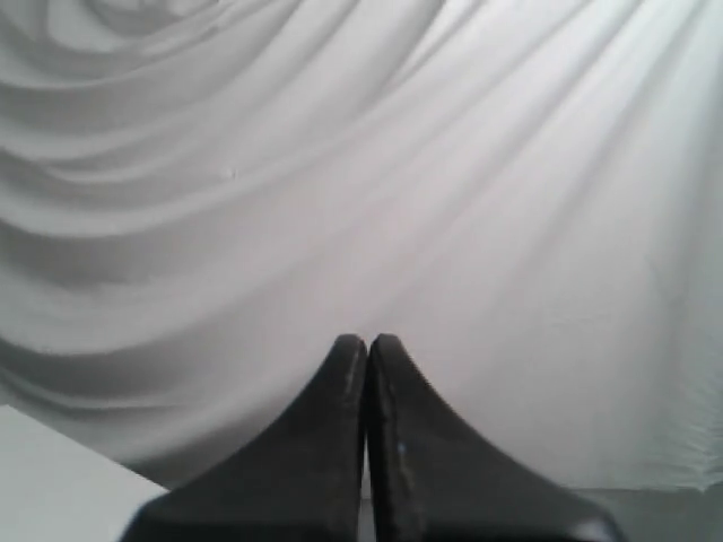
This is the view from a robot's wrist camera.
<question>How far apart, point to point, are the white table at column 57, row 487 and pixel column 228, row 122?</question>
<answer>The distance is about 0.562 m.</answer>
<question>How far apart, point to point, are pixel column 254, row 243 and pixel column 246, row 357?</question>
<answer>The distance is about 0.191 m.</answer>
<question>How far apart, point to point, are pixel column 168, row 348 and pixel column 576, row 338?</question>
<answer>The distance is about 0.640 m.</answer>
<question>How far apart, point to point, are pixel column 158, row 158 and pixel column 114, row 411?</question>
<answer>The distance is about 0.442 m.</answer>
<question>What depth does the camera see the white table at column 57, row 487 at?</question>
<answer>Looks like 0.756 m.</answer>
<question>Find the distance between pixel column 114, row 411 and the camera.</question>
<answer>Approximately 0.966 m.</answer>
